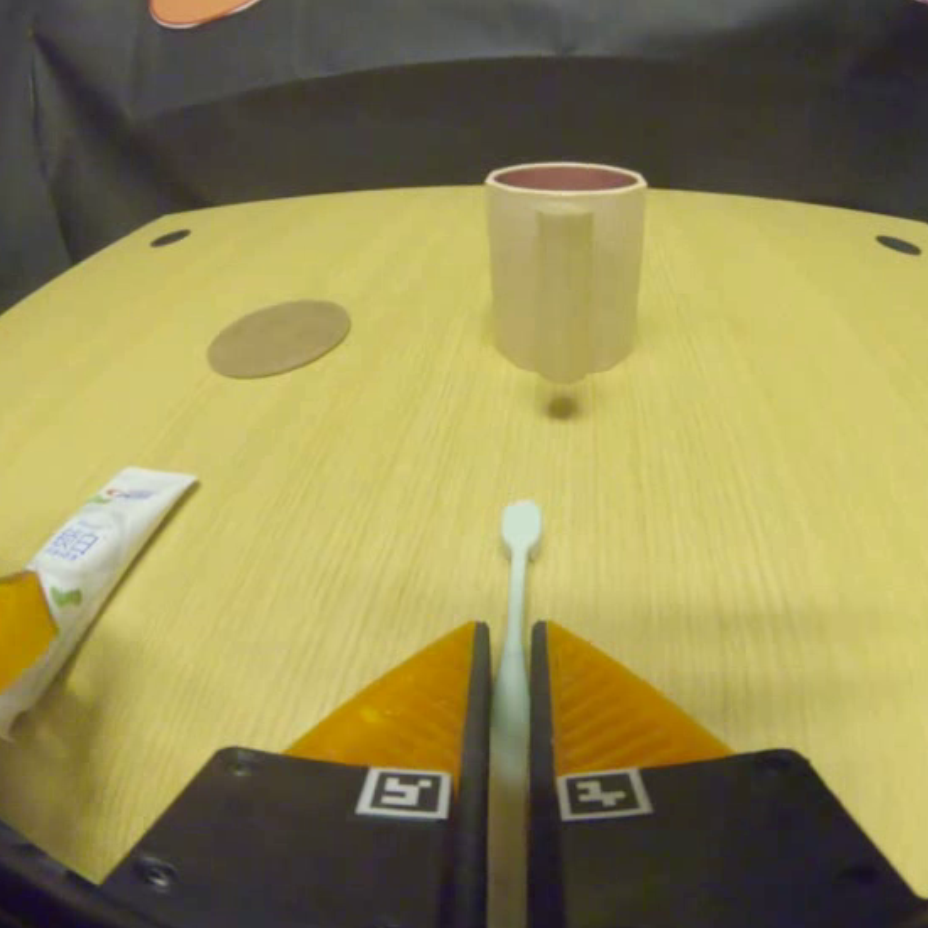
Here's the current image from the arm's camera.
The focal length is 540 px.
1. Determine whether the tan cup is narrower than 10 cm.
yes
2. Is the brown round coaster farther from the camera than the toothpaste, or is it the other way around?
the brown round coaster
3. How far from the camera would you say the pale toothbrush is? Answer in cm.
17.9 cm
